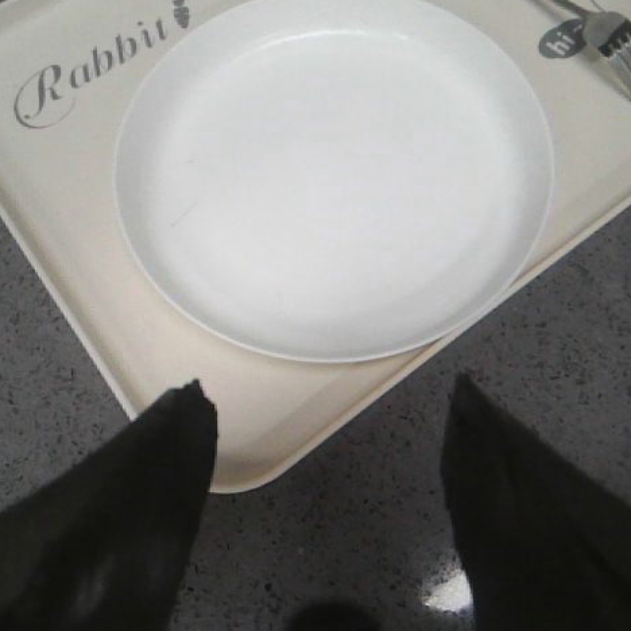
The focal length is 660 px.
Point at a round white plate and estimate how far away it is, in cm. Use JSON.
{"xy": [335, 161], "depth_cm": 29.8}
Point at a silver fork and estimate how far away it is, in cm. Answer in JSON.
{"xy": [607, 31], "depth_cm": 31.7}
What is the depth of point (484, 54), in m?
0.304
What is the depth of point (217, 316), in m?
0.267
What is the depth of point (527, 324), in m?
0.267
